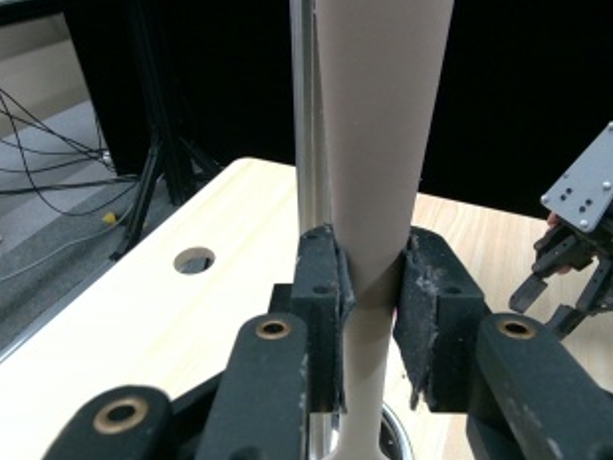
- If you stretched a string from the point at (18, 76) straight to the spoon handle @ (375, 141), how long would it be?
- Roughly 174 cm in a straight line.
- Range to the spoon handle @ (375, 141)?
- About 8 cm from the camera.
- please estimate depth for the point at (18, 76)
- It's roughly 145 cm from the lens.
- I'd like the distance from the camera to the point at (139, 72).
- It's 129 cm away.
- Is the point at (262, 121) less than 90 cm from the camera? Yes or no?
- No.
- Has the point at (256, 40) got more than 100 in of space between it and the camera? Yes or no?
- No.
